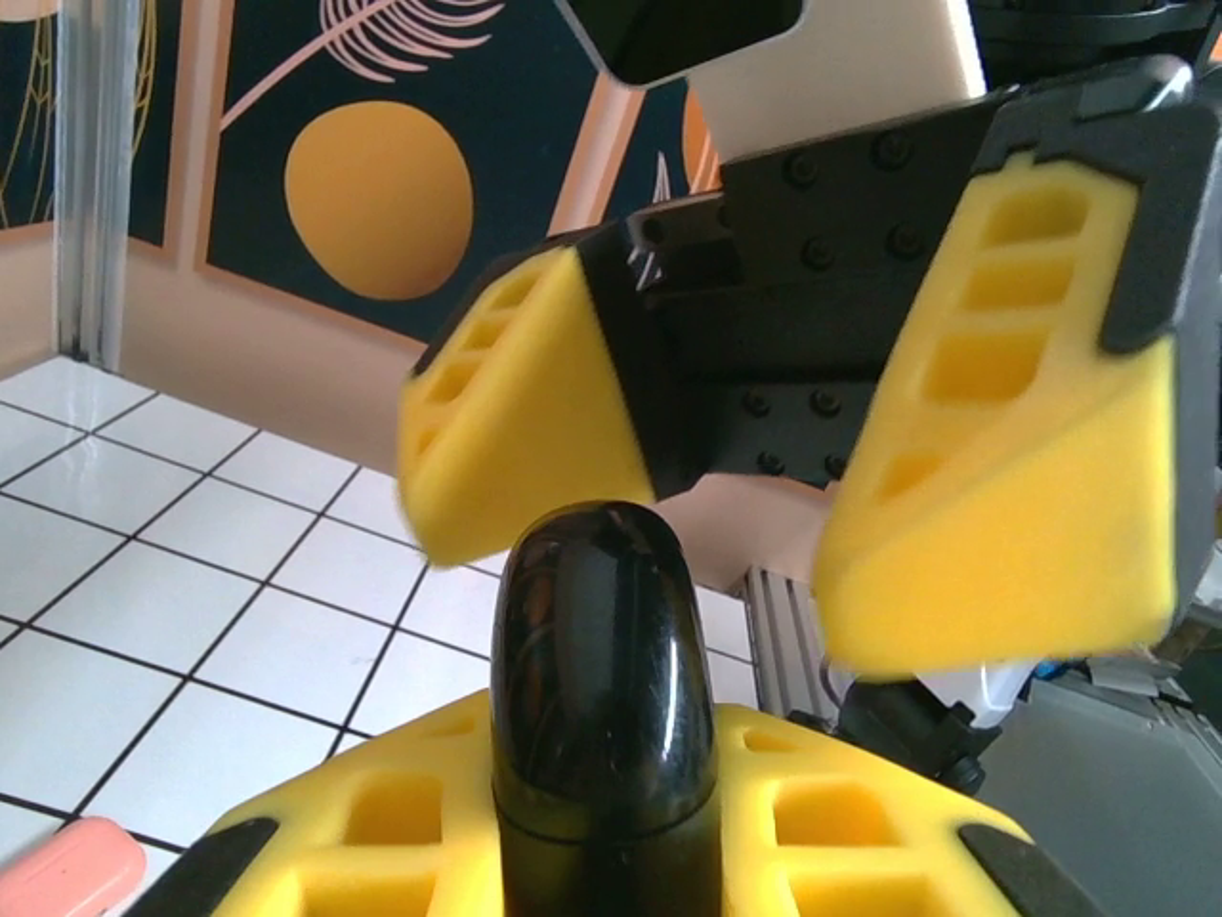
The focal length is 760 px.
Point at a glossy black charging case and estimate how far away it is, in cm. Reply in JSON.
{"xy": [602, 690], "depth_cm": 6.2}
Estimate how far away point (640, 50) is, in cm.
13.2
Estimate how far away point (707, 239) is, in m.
0.161
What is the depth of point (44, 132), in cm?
63.8
